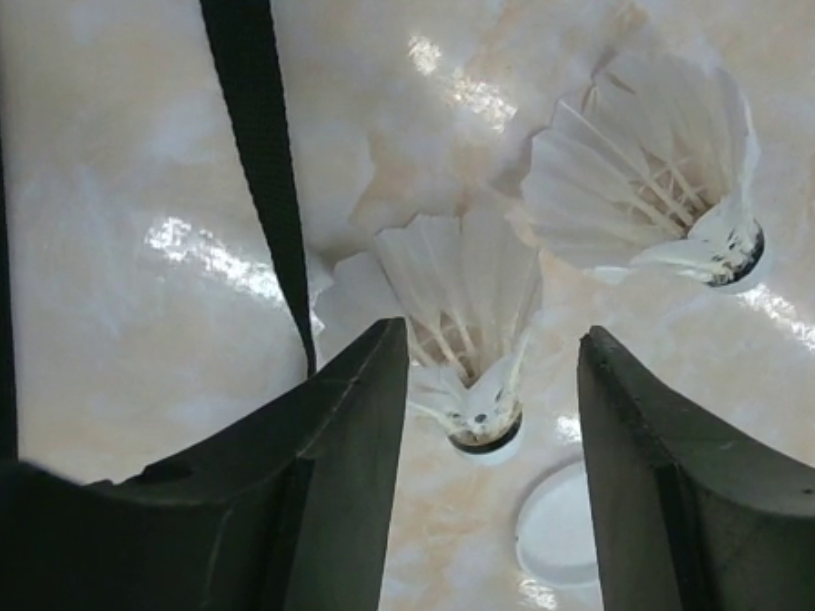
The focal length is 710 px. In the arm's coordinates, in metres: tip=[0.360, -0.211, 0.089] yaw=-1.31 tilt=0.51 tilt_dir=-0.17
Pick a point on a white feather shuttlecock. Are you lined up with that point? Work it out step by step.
White feather shuttlecock: pixel (461, 279)
Going straight down, the gripper lands at: (436, 225)
Offset right in the picture: about 0.006 m
Offset up in the picture: about -0.014 m
Picture right, in the arm's axes = (cos(yaw), sin(yaw)) = (cos(-1.31), sin(-1.31)) = (0.258, -0.966)
Picture up, in the arm's axes = (-sin(yaw), cos(yaw)) = (0.966, 0.258)
Move = offset right * picture right + offset up * picture up = 0.006 * (0.258, -0.966) + (-0.014) * (0.966, 0.258) = (-0.012, -0.009) m
New position = tip + move = (0.360, -0.211) + (-0.012, -0.009) = (0.348, -0.220) m
Distance to move = sqrt((-0.012)^2 + (-0.009)^2) = 0.015 m
Lined up (within 0.02 m)? 0.015 < 0.02, so yes
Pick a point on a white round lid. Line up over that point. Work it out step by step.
White round lid: pixel (553, 533)
Going straight down, the gripper lands at: (436, 225)
Offset right in the picture: about 0.046 m
Offset up in the picture: about -0.144 m
Picture right, in the arm's axes = (cos(yaw), sin(yaw)) = (cos(-1.31), sin(-1.31)) = (0.258, -0.966)
Picture up, in the arm's axes = (-sin(yaw), cos(yaw)) = (0.966, 0.258)
Move = offset right * picture right + offset up * picture up = 0.046 * (0.258, -0.966) + (-0.144) * (0.966, 0.258) = (-0.127, -0.082) m
New position = tip + move = (0.360, -0.211) + (-0.127, -0.082) = (0.233, -0.293) m
Distance to move = sqrt((-0.127)^2 + (-0.082)^2) = 0.151 m
Lined up to begin with (within 0.02 m)? 0.151 >= 0.02, so no
